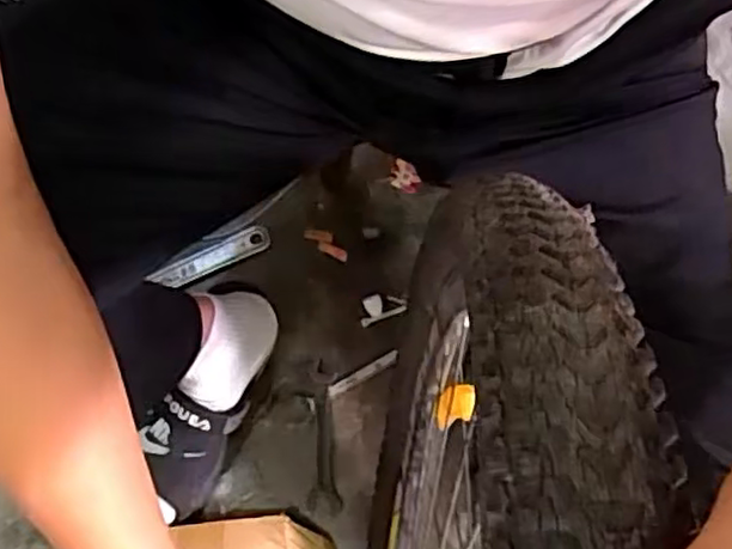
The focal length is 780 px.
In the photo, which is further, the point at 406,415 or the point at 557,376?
the point at 406,415

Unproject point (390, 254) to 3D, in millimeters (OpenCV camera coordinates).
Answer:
(28, -23, 885)

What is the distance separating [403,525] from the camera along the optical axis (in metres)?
0.706

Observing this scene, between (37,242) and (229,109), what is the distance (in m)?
0.152

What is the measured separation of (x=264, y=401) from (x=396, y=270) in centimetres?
20.4

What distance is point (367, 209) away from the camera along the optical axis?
900 millimetres

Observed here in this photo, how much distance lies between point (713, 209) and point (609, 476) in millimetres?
418

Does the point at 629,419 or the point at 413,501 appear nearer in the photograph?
the point at 629,419

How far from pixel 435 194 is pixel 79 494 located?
0.598 m

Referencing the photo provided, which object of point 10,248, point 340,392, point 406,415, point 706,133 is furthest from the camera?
point 340,392

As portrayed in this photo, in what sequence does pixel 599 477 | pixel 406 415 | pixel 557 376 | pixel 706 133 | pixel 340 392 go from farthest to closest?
1. pixel 340 392
2. pixel 406 415
3. pixel 706 133
4. pixel 557 376
5. pixel 599 477

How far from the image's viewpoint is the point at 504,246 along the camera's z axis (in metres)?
0.290

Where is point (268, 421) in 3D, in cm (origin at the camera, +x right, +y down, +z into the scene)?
(-10.4, 15.8, 84.2)

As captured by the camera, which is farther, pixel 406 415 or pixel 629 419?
pixel 406 415

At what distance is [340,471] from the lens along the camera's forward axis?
818 mm

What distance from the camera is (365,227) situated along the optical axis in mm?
894

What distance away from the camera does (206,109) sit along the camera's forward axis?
459mm

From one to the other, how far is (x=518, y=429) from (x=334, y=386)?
62.5 cm

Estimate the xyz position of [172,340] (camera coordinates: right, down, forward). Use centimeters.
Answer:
(-16.6, 5.7, 67.9)

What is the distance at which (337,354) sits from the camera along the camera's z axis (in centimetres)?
84.3

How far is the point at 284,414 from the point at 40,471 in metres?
0.486

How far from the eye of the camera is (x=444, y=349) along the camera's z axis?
0.576 meters

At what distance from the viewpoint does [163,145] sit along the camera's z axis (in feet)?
1.493
